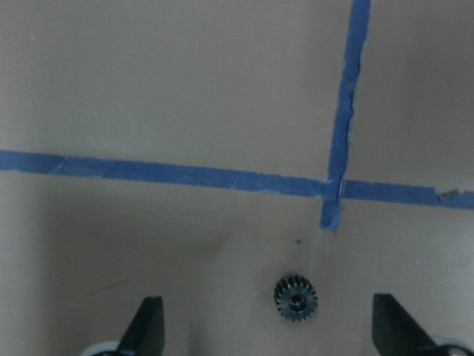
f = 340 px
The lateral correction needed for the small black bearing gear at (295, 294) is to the right.
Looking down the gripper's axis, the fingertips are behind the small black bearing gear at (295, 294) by 20 mm.
